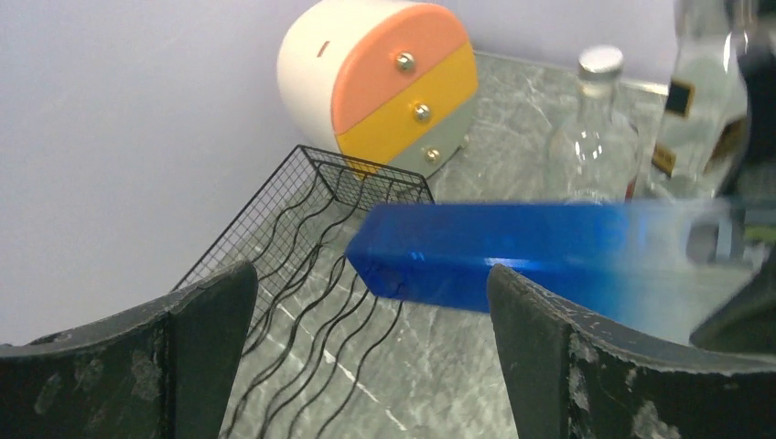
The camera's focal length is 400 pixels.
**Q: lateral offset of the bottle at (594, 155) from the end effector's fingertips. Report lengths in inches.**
Right by 8.1in.

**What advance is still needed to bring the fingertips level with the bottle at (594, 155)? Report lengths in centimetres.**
Approx. 21.4cm.

